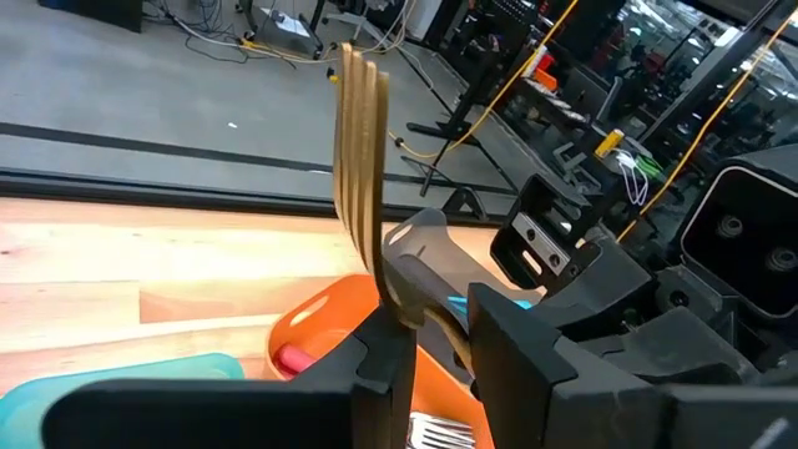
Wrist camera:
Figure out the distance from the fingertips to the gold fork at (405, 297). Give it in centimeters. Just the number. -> 2.0
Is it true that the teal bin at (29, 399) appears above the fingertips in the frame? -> no
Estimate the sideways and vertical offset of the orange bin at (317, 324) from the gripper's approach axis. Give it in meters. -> 0.094 left; 0.167 down
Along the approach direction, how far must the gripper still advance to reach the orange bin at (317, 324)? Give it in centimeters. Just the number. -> 24.1
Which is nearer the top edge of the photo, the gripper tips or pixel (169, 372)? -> the gripper tips
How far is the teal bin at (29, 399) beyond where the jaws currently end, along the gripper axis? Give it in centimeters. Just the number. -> 8.1
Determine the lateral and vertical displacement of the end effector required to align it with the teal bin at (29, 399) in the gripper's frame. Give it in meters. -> 0.220 left; 0.112 down
